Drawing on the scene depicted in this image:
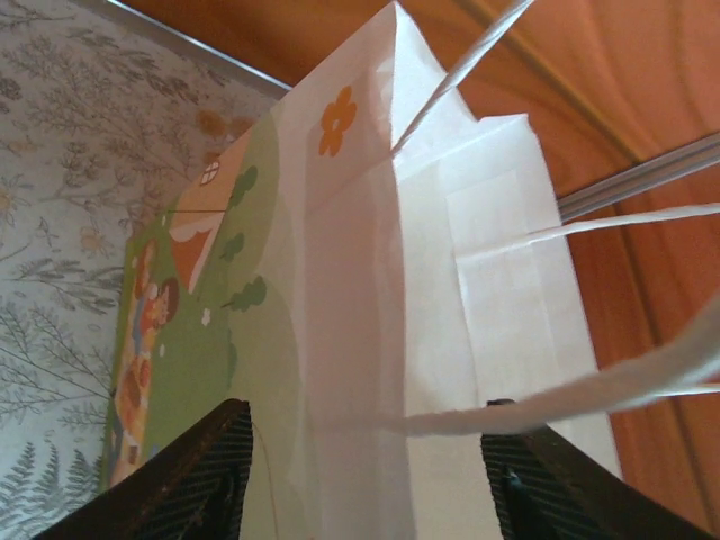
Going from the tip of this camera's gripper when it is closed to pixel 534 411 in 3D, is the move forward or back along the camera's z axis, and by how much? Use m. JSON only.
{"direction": "back", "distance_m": 0.017}

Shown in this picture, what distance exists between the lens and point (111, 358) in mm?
300

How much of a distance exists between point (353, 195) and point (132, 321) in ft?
0.702

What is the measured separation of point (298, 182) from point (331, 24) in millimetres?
364

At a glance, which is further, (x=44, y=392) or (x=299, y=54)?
(x=299, y=54)

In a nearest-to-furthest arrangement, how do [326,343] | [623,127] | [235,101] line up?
[326,343], [235,101], [623,127]

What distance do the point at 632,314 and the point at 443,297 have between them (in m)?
0.675

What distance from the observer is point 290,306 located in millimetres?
158

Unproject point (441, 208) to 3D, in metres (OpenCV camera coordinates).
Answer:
(0.042, -0.031, 0.227)

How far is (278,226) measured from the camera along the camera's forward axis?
0.171 meters

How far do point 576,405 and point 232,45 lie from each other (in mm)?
493

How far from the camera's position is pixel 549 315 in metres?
0.200

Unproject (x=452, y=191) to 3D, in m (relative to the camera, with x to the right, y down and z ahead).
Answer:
(0.048, -0.040, 0.228)

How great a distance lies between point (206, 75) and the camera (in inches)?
16.66

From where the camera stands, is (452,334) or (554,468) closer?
(554,468)

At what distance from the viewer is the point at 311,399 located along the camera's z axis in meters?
0.141

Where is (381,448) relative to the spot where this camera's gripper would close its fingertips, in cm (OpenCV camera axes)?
(0.4, 1.4, 1.8)

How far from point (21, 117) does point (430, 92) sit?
1.009ft

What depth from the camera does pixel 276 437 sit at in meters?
0.153

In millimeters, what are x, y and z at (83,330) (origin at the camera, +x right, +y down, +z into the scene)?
(-187, 41, 293)

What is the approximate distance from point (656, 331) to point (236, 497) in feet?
2.645

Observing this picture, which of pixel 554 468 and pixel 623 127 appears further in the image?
pixel 623 127

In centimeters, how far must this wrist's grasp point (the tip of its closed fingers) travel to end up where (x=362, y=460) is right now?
3.1

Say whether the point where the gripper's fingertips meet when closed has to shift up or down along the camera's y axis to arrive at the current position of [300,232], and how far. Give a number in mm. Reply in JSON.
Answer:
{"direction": "up", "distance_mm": 46}

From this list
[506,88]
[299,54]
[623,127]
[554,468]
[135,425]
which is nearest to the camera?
[554,468]

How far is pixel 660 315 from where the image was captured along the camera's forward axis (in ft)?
2.323

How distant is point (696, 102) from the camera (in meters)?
0.609
